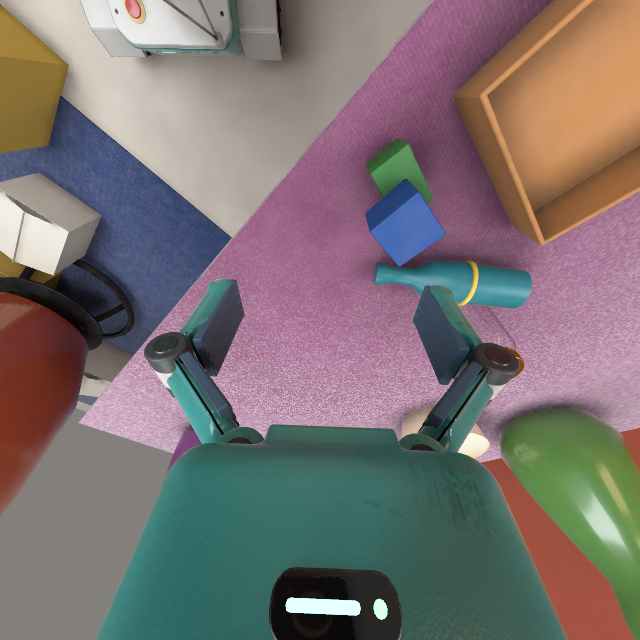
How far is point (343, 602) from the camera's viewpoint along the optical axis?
0.119 ft

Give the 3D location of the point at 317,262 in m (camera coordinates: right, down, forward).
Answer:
(-0.004, -0.083, 0.360)

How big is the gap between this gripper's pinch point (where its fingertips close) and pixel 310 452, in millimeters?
91

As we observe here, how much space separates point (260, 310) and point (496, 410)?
0.610m

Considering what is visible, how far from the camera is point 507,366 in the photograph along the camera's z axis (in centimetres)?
8.7

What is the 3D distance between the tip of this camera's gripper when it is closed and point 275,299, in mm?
283

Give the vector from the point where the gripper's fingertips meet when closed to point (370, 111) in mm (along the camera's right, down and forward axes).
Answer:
(45, -197, 111)

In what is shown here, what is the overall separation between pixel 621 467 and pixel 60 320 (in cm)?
190.0

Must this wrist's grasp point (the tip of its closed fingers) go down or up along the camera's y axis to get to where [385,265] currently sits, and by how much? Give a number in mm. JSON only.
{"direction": "up", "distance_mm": 62}

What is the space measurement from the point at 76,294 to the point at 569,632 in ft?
10.211

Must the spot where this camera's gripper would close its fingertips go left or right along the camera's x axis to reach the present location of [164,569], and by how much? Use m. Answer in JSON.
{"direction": "left", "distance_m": 0.029}

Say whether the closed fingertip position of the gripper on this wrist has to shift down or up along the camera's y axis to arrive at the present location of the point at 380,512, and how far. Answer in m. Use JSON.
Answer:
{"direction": "down", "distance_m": 0.046}

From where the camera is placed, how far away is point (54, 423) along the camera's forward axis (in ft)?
3.316

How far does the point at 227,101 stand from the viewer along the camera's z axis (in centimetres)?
87.0

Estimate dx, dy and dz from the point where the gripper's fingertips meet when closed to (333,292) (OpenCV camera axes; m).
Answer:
(0.016, -0.033, 0.258)

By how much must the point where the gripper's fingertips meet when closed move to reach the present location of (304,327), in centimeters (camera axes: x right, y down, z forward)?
(-3.3, 2.4, 31.1)

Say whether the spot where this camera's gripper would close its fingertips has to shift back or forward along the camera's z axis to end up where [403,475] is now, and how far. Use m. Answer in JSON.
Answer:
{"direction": "back", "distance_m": 0.086}

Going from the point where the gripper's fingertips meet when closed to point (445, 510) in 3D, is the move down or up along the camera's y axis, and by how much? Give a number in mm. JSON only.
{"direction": "down", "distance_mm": 46}

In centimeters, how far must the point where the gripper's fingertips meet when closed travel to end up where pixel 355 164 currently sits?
21.9

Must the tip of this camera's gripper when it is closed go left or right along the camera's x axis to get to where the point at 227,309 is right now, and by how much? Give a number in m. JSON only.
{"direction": "left", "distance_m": 0.049}
